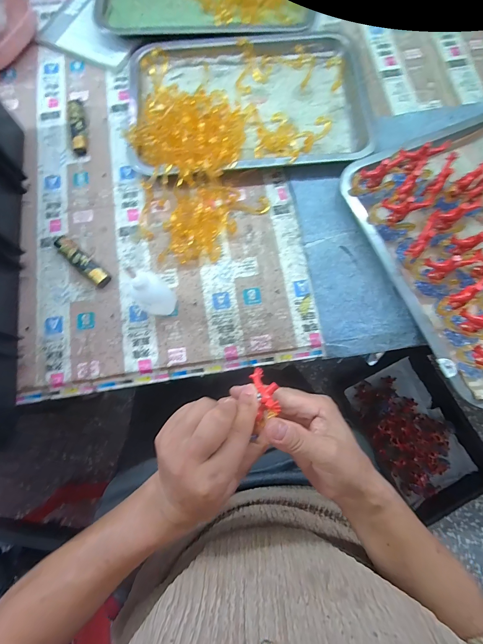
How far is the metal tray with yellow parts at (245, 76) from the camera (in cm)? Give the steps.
Endpoints: (128, 107), (368, 96)
Physical size ≈ 31.1 cm
Size in the image = sqrt((368 - 128)^2 + (107 - 96)^2) = 240 px
Focal length ≈ 300 px
Depth = focal length * physical size / size in the image = 300 * 31.1 / 240 = 38.9 cm
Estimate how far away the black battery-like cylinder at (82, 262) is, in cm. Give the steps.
Endpoints: (56, 238), (106, 285)
Physical size ≈ 8.1 cm
Size in the image = sqrt((106 - 56)^2 + (285 - 238)^2) = 69 px
Depth = focal length * physical size / size in the image = 300 * 8.1 / 69 = 35.2 cm
